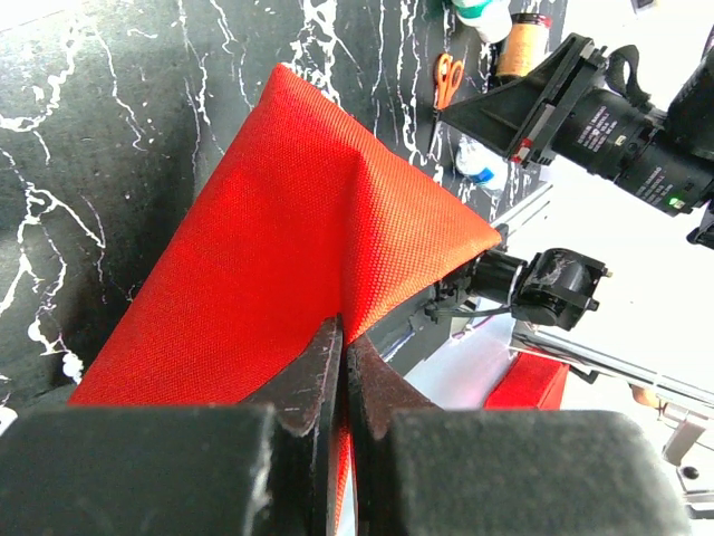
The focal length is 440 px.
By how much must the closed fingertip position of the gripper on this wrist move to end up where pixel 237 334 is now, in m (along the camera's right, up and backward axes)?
(-0.039, -0.004, -0.011)

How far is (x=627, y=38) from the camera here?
1.951 feet

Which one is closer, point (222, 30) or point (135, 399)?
point (135, 399)

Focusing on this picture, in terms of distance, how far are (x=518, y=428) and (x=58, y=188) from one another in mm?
211

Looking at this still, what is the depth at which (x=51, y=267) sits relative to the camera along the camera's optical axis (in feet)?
0.632

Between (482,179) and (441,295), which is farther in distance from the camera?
(441,295)

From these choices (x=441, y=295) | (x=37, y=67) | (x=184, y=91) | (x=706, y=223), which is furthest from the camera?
(x=441, y=295)

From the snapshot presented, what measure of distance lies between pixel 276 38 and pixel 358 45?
75 mm

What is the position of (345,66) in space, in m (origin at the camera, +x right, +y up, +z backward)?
(-0.002, 0.140, -0.298)

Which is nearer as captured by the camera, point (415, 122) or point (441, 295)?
point (415, 122)

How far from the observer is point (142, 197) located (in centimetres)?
21.5

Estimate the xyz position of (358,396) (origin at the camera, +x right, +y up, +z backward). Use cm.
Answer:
(0.2, -2.3, -8.2)

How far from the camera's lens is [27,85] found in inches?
6.61

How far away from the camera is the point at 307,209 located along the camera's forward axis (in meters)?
0.157

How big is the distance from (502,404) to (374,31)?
71.2 cm

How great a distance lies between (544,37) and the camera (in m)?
0.448

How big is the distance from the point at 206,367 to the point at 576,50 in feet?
1.048

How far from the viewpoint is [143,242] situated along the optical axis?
22.2 cm

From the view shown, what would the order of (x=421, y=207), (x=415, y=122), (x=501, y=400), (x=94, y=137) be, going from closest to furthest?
(x=421, y=207)
(x=94, y=137)
(x=415, y=122)
(x=501, y=400)

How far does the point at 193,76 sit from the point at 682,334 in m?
0.827

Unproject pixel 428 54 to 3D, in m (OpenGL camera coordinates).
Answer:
(0.068, 0.185, -0.370)

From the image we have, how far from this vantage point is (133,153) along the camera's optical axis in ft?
0.676

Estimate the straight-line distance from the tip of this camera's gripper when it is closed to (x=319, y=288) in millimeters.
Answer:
16

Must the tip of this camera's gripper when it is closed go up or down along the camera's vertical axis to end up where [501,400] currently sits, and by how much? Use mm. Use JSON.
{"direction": "down", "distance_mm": 226}

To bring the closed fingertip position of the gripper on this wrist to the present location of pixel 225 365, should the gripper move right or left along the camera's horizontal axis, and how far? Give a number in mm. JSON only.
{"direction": "left", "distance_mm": 43}

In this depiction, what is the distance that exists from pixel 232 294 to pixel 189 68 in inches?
4.96

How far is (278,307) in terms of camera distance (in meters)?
0.158
